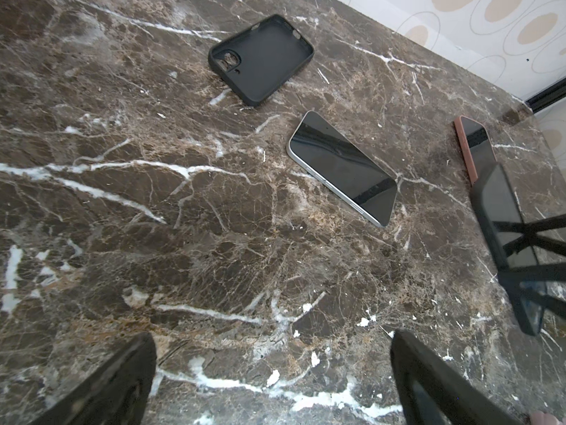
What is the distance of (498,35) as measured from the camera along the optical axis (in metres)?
0.524

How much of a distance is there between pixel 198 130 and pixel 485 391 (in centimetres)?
39.8

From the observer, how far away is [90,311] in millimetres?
153

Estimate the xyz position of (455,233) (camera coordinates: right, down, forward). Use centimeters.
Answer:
(23.7, 2.7, 33.7)

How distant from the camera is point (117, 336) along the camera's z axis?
15.5 cm

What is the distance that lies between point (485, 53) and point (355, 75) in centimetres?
42.1

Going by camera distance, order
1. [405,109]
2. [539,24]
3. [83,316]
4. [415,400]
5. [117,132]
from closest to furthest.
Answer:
1. [415,400]
2. [83,316]
3. [117,132]
4. [405,109]
5. [539,24]

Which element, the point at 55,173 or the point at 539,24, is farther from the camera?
the point at 539,24

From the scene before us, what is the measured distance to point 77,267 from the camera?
15.8cm

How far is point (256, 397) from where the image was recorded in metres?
0.177

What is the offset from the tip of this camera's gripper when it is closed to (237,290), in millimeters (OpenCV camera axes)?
(-33, 10, 101)

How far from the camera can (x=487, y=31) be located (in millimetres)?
516

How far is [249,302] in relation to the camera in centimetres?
19.6

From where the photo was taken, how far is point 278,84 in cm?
28.6

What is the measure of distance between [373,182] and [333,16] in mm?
288

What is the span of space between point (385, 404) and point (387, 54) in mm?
477

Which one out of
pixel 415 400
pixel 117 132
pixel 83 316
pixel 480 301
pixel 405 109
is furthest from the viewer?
pixel 405 109

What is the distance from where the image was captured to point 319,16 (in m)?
0.378

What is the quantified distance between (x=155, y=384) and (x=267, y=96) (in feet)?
0.874

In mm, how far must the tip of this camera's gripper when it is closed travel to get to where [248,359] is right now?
107

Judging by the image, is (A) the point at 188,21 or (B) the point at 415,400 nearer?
(B) the point at 415,400

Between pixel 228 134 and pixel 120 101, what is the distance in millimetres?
97

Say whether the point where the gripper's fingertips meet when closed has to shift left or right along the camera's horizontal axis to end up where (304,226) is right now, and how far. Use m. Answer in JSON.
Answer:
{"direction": "right", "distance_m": 0.026}

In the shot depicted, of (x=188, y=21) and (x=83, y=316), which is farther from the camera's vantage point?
(x=188, y=21)

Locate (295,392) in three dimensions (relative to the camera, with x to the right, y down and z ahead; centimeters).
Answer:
(0.9, 13.4, 18.9)

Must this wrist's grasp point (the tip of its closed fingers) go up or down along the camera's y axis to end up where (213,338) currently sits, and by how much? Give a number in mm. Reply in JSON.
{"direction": "down", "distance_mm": 38}

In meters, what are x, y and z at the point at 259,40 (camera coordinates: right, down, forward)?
(-0.031, -0.203, 0.300)
